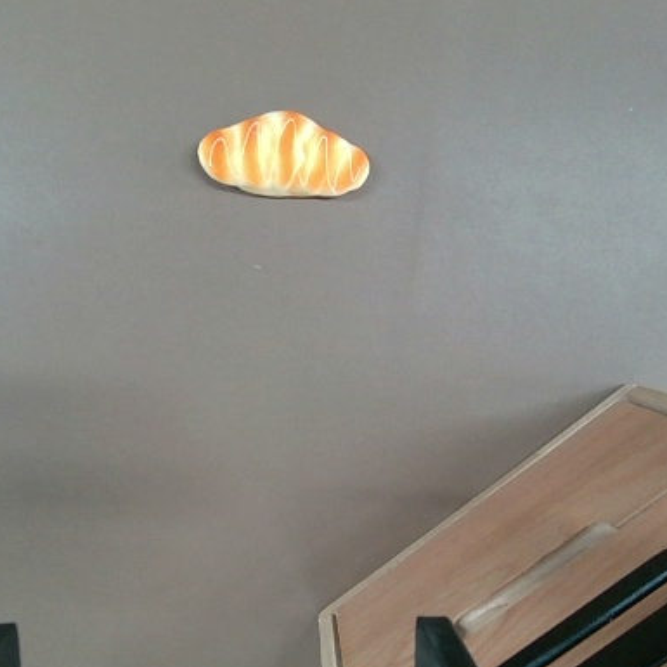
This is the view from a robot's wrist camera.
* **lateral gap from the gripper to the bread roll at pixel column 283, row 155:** 1.2 inches right
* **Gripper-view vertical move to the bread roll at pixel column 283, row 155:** Up
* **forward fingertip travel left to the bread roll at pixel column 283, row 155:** 15.3 inches
